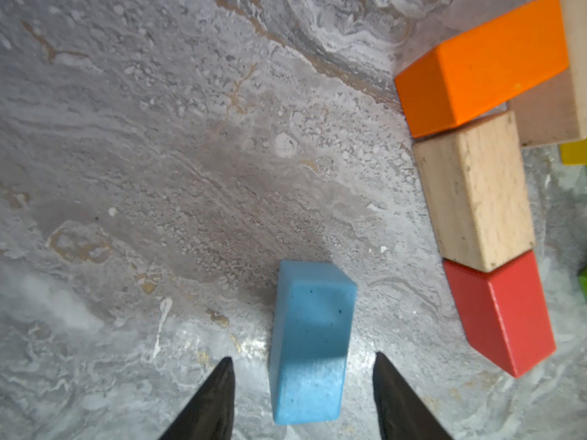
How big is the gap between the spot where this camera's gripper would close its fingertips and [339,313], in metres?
0.02

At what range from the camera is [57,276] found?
0.331ft

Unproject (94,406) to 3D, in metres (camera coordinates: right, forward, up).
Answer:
(-0.087, 0.110, -0.076)

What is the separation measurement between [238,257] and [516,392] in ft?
0.67

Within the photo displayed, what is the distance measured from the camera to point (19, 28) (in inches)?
3.53

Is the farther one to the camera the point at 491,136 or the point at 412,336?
the point at 412,336

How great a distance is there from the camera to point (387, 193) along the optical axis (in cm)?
12.2

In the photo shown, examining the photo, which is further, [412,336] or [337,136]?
[412,336]

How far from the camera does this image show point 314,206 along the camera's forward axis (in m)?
0.12

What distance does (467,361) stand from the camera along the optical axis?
14.5 cm

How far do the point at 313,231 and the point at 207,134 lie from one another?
0.198ft

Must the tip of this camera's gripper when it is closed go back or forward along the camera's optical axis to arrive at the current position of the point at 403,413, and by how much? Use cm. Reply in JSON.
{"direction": "back", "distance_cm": 3.1}

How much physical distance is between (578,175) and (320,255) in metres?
0.17

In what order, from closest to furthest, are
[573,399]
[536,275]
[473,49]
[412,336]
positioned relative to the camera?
[473,49] → [536,275] → [412,336] → [573,399]

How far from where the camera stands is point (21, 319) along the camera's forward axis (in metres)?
0.10

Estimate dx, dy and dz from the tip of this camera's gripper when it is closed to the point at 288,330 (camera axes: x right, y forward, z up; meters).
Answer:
(-0.006, -0.001, 0.013)

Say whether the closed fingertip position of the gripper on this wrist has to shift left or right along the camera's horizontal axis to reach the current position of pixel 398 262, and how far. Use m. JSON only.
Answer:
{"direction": "right", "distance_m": 0.052}

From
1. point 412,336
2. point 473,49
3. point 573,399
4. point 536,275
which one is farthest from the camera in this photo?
point 573,399

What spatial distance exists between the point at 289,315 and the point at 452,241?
0.288 feet

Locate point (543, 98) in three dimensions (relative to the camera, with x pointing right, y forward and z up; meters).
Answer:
(0.117, 0.111, 0.053)

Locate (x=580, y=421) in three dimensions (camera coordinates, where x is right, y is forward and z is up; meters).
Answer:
(0.217, 0.173, -0.143)

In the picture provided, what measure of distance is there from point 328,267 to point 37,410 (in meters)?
0.14

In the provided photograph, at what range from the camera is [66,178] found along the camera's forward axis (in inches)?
3.84

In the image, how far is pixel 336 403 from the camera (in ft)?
0.33

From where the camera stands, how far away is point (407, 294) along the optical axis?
13.1 centimetres

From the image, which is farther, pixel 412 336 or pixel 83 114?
pixel 412 336

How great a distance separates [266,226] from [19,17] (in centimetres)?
10.8
